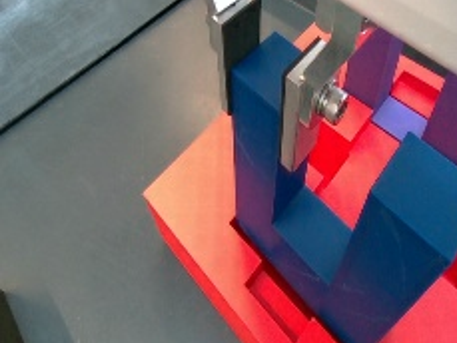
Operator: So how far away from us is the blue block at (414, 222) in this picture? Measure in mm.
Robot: Roughly 107 millimeters.
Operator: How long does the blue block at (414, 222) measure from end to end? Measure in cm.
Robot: My estimate is 9.7 centimeters.
